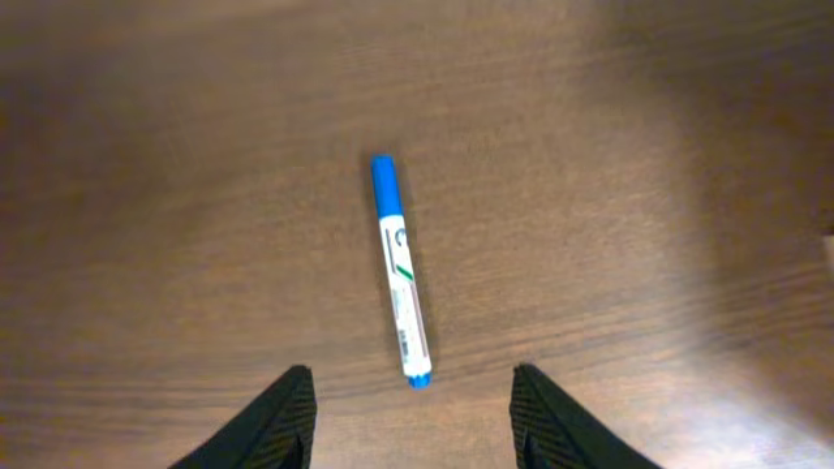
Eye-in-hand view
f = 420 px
Question: The blue cap located at <387, 188>, left or right of the fingertips, and how much?
Answer: 1.8 cm left.

